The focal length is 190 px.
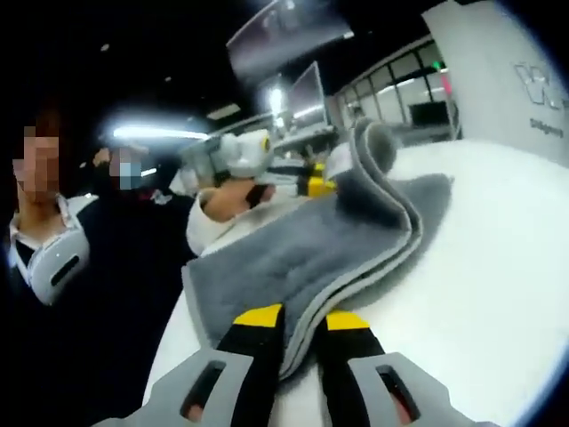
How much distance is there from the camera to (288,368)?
89 millimetres

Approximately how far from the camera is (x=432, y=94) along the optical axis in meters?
2.197

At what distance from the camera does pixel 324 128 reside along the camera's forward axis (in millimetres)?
545

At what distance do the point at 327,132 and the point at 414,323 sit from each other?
0.586 metres

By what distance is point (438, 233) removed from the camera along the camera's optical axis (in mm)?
153

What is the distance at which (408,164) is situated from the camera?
437 millimetres

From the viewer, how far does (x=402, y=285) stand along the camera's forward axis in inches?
4.74

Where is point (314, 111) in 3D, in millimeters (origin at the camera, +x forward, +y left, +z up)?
(586, -62, 386)

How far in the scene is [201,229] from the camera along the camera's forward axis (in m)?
0.331

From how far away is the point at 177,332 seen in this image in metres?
0.138

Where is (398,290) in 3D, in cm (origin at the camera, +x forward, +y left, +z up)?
(11.8, -7.5, -5.1)

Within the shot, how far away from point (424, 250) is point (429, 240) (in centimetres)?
1.7

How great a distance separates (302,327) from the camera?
0.104 meters

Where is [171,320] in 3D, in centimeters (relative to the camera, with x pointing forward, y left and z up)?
(15.5, 14.1, -11.2)
